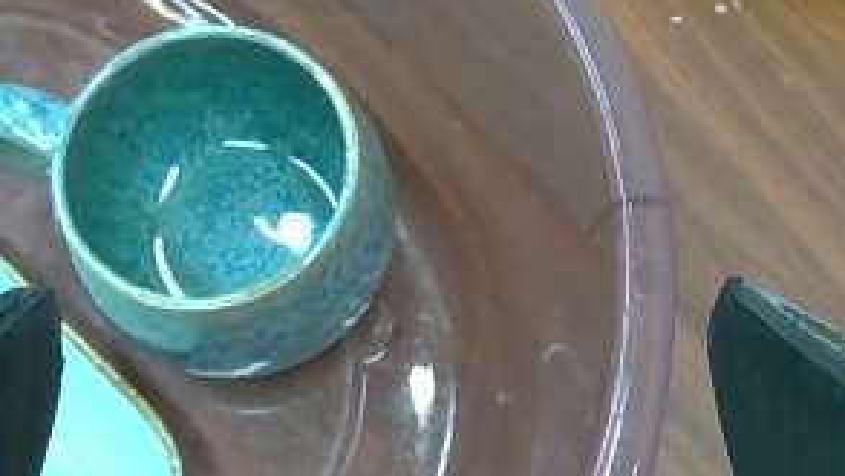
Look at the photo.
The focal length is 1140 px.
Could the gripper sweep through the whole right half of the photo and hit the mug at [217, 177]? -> No
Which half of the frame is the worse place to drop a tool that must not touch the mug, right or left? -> Left
